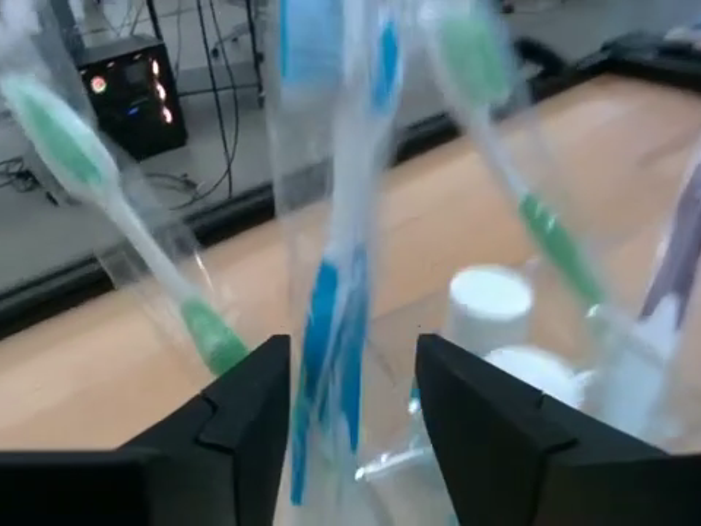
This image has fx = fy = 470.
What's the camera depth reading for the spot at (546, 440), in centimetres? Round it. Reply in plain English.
The spot at (546, 440) is at a depth of 6 centimetres.
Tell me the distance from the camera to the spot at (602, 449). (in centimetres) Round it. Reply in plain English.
From where the picture was taken, the spot at (602, 449) is about 6 centimetres away.
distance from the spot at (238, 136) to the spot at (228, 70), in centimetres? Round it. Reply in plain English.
distance from the spot at (238, 136) to the spot at (228, 70) is roughly 71 centimetres
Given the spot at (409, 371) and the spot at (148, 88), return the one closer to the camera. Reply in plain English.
Between the spot at (409, 371) and the spot at (148, 88), the one closer to the camera is the spot at (409, 371).
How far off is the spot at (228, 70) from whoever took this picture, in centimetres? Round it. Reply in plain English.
Relative to the camera, the spot at (228, 70) sits at a depth of 272 centimetres.
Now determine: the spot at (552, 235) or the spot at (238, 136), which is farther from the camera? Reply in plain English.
Comparing the spot at (238, 136) and the spot at (552, 235), the more distant object is the spot at (238, 136).
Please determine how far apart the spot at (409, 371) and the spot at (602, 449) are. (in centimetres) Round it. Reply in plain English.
The Euclidean distance from the spot at (409, 371) to the spot at (602, 449) measures 17 centimetres.
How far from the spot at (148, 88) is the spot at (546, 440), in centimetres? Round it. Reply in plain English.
The vector from the spot at (546, 440) to the spot at (148, 88) has a length of 234 centimetres.
